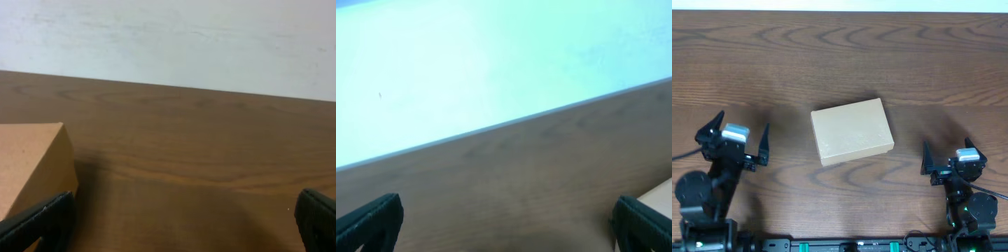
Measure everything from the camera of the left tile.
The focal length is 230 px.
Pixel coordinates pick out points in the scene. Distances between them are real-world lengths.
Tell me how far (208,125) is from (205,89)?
7.04 inches

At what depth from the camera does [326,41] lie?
0.496 meters

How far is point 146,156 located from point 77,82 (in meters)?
0.353

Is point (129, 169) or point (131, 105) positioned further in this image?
point (131, 105)

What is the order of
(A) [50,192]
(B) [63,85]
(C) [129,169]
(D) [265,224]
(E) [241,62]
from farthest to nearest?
1. (B) [63,85]
2. (E) [241,62]
3. (C) [129,169]
4. (D) [265,224]
5. (A) [50,192]

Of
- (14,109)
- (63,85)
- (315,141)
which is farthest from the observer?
(63,85)

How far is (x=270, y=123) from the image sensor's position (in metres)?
0.465

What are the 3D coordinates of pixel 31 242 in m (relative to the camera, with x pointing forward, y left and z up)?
(0.073, 0.042, -0.036)

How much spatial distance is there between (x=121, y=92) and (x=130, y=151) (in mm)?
229

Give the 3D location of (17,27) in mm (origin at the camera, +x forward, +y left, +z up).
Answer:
(593, 376, 249)

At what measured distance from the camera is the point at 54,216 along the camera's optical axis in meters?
0.084

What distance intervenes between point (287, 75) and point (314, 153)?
0.247 metres

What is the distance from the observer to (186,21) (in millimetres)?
522

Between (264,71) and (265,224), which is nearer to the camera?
(265,224)

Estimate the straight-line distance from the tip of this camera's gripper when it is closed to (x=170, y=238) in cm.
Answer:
18.1

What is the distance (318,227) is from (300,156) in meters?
0.347

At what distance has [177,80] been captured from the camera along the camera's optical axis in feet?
1.976

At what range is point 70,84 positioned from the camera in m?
0.598

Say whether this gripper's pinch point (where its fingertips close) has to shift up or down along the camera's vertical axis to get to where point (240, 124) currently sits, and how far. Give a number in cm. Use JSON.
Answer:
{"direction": "up", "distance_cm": 3.8}

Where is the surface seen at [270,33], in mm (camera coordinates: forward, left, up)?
(506, -238, 215)

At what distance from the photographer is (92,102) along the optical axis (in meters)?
0.517

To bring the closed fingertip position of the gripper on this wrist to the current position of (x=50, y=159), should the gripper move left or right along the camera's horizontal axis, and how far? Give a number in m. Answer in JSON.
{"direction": "left", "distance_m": 0.119}

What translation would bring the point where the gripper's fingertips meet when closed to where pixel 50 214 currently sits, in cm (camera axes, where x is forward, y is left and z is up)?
(-1.2, 4.8, 0.3)

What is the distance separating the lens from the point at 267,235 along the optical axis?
25.4 cm

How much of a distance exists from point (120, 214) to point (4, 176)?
5.21 inches

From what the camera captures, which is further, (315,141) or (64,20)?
(64,20)

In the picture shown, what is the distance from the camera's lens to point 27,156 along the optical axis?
21.1 cm
